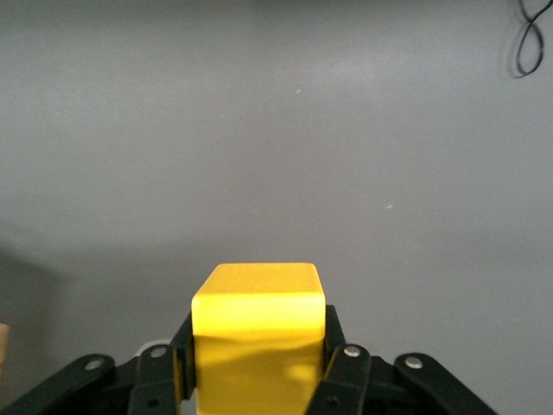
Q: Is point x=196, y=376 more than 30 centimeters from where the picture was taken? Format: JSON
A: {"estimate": false}
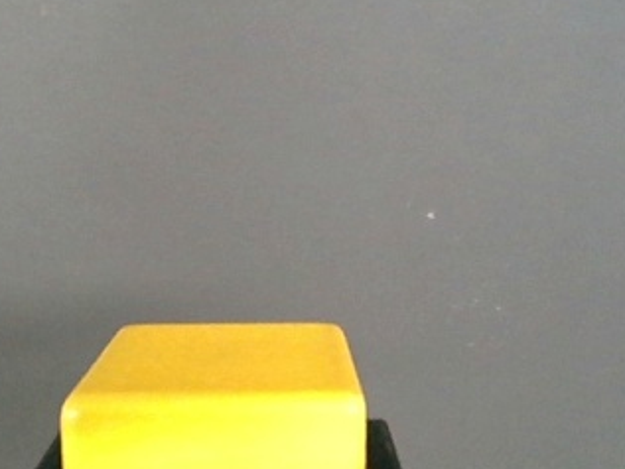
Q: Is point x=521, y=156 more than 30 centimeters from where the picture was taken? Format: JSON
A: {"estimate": true}
